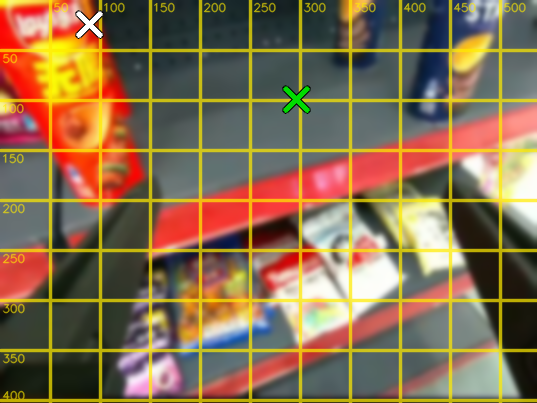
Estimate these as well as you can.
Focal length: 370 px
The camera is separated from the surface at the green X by 460 mm.
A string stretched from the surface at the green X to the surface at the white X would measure 257 mm.
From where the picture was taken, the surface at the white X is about 261 mm away.
